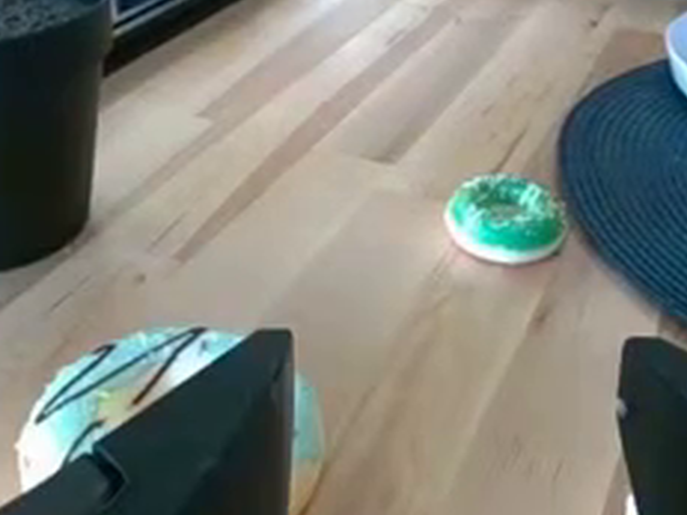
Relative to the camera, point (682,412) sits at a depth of 3.5 inches.
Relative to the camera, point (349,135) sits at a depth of 19.1 inches.
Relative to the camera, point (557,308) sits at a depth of 14.3 inches.
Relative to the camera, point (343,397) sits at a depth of 12.7 inches.
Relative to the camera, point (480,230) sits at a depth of 15.2 inches.
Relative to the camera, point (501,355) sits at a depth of 13.4 inches.
